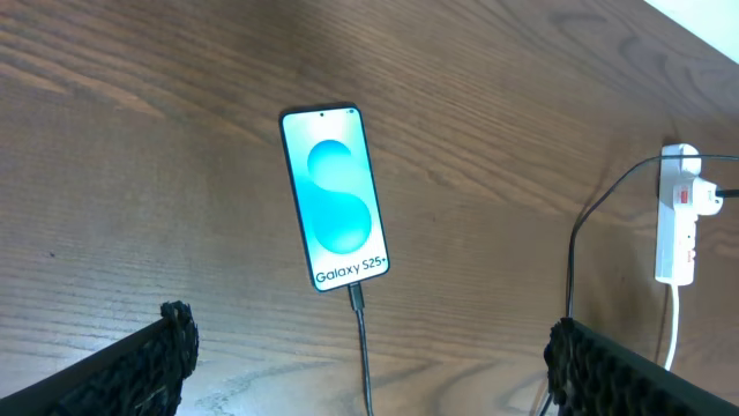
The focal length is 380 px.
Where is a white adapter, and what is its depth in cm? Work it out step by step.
Position in the image: (688, 200)
Edge pixels: (686, 284), (692, 158)
Span in the image = √((692 - 686)² + (284 - 158)²) = 126 px
Physical span ≈ 18.3 cm
Depth = focal length × physical span / span in the image = 380 × 18.3 / 126 = 55.2 cm
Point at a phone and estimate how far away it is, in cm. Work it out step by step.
Position in the image: (325, 140)
Edge pixels: (317, 105), (351, 282)
Span in the image = √((351 - 317)² + (282 - 105)²) = 180 px
Physical span ≈ 16.1 cm
Depth = focal length × physical span / span in the image = 380 × 16.1 / 180 = 34.0 cm
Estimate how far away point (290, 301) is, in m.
0.320
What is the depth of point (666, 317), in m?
0.556
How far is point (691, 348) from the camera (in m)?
0.580
